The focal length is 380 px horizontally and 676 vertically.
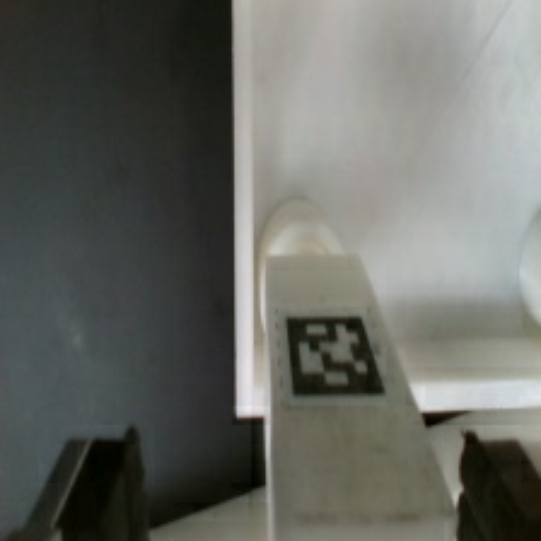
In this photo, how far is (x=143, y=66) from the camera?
150mm

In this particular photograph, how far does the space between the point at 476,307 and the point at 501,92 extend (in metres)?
0.05

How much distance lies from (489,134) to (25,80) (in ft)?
0.61

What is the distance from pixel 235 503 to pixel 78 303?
8.5cm

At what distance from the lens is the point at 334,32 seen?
0.491 feet

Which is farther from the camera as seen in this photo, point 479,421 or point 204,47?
point 479,421

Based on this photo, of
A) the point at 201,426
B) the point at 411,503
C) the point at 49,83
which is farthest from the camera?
the point at 201,426

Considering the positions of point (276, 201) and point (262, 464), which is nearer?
point (276, 201)

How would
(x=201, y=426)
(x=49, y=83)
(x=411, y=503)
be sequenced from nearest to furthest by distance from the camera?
(x=411, y=503)
(x=49, y=83)
(x=201, y=426)

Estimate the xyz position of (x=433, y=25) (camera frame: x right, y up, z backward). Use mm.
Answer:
(63, 54, -152)

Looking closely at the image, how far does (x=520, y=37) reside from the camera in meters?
0.15

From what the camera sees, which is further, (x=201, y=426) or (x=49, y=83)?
(x=201, y=426)

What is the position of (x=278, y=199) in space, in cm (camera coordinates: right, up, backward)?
(0.2, 1.6, -15.7)

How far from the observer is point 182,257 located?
16.2 cm

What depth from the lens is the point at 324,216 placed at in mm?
159

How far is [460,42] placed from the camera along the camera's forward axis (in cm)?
15.4

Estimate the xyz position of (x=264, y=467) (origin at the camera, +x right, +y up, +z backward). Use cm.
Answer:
(-0.5, -5.3, -17.8)

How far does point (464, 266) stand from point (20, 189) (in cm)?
18.6

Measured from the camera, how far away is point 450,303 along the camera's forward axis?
16.8 centimetres

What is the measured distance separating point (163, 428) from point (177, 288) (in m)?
0.04

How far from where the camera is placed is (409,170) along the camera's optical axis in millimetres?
159

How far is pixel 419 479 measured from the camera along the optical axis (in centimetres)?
7.2

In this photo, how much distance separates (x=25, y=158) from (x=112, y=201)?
0.03 meters
